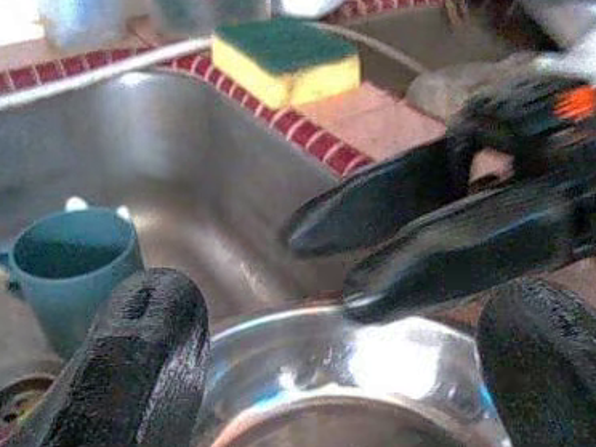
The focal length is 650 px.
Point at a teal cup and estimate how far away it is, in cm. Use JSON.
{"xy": [69, 260], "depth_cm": 45.2}
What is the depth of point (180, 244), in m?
0.55
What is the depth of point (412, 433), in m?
0.22
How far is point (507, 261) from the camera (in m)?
0.18
